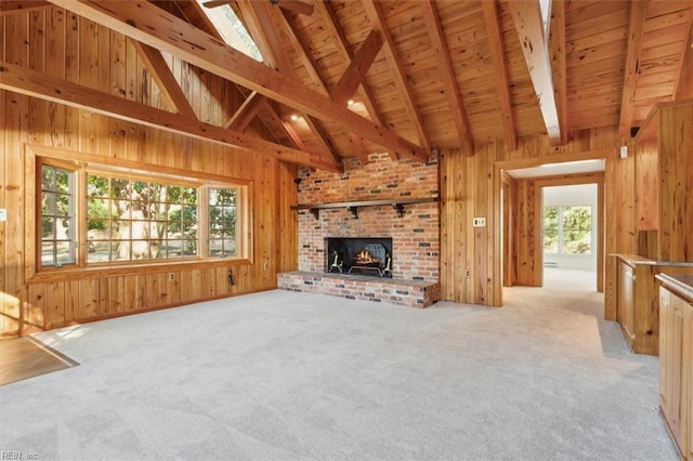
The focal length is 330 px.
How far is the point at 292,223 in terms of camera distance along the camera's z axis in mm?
6848

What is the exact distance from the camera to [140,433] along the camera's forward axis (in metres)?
1.81

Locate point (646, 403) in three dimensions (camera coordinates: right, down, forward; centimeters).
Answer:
(191, 110, 211)

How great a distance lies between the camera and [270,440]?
175 centimetres

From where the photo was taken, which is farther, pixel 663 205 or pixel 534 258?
pixel 534 258

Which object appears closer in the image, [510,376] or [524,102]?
[510,376]

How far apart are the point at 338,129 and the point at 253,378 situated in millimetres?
4392

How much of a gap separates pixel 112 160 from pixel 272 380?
12.1 feet

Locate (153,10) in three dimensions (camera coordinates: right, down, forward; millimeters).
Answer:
(-1178, -1343, 2029)

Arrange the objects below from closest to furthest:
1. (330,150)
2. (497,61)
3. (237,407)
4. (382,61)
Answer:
(237,407) → (497,61) → (382,61) → (330,150)

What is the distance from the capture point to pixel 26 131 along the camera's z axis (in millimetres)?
3654

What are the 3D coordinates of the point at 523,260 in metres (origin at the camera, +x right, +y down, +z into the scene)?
(3.76, 0.63, 7.07)

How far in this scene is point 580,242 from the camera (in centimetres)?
1015

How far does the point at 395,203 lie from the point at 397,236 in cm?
59

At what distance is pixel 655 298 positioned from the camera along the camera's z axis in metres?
2.99

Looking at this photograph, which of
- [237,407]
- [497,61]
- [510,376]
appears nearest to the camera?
[237,407]

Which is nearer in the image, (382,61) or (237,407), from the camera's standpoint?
(237,407)

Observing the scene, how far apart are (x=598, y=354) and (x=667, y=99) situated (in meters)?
2.96

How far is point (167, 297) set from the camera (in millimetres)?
4883

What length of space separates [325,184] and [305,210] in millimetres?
681

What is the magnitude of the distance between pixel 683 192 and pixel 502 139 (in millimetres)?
2360

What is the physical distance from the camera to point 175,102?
151 inches

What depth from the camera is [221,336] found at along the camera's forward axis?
3.50 metres
